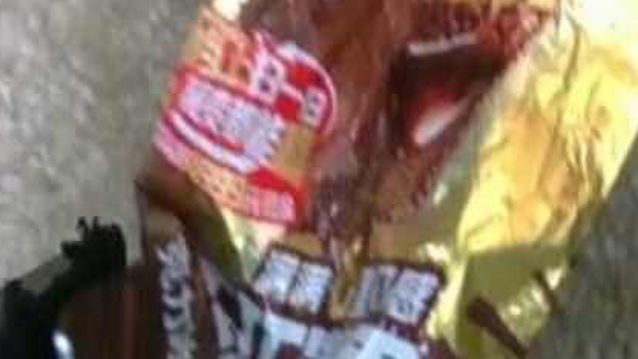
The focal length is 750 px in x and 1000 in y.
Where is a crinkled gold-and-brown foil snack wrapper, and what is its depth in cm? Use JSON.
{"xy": [399, 206], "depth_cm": 10.2}
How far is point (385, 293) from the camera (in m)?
0.100
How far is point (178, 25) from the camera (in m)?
0.127
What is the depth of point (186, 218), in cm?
10.6
